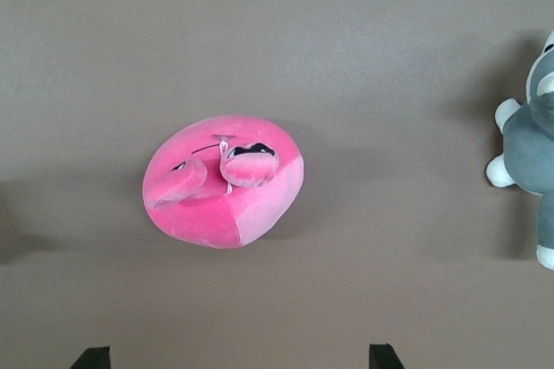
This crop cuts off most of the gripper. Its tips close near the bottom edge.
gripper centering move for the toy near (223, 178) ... 3.1 centimeters left, 4.5 centimeters up
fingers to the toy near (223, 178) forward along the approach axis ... 26.7 centimeters
